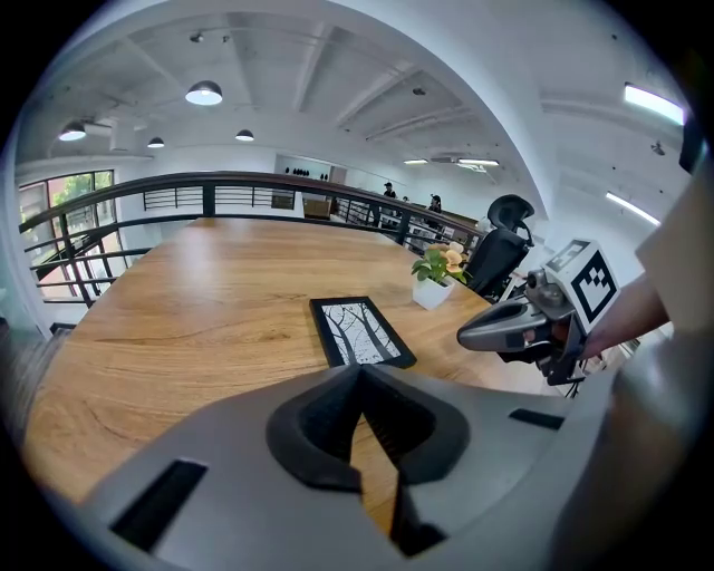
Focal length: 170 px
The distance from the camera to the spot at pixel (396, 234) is 125.5 centimetres.
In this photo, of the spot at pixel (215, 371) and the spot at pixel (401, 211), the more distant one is the spot at pixel (401, 211).
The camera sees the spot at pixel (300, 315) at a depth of 25.2 centimetres.
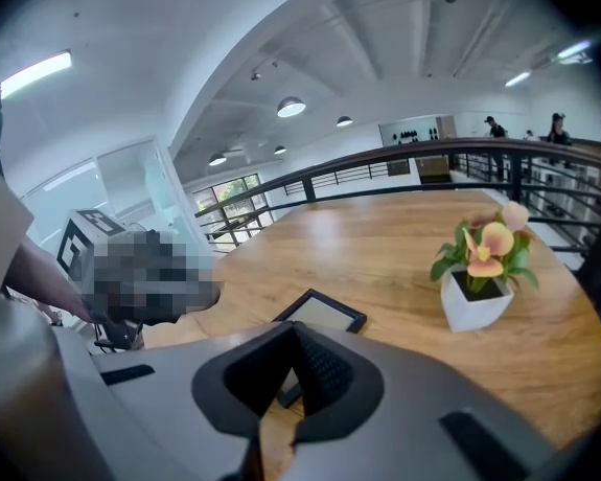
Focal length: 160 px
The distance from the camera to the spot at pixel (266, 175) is 607.9 centimetres.
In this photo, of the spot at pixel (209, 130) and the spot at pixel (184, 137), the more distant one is the spot at pixel (209, 130).
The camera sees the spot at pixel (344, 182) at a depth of 581.0 centimetres.
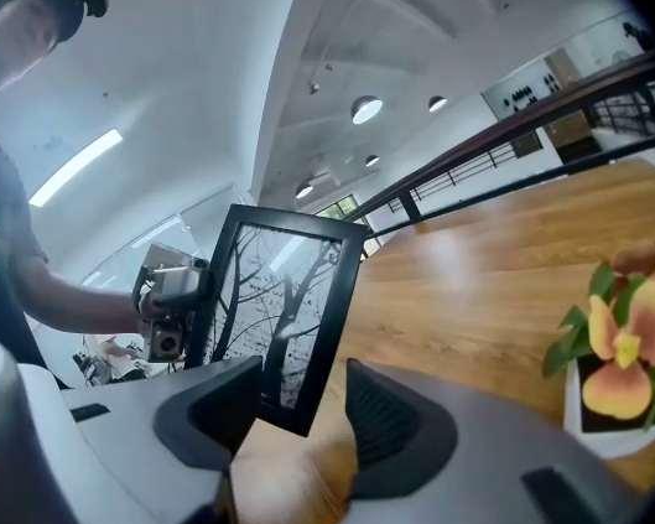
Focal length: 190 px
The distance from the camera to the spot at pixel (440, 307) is 29.2 centimetres.
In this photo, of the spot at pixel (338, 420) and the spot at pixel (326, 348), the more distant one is the spot at pixel (338, 420).
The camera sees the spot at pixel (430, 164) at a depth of 76.6 centimetres.
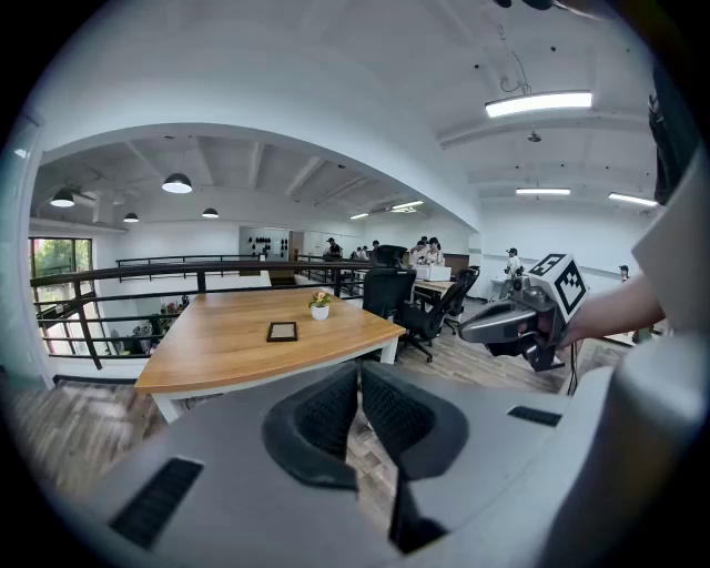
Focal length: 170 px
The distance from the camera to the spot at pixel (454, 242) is 493.2 centimetres.
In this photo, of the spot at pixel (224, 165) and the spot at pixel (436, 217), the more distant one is the spot at pixel (436, 217).
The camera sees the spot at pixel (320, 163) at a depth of 355.2 centimetres.
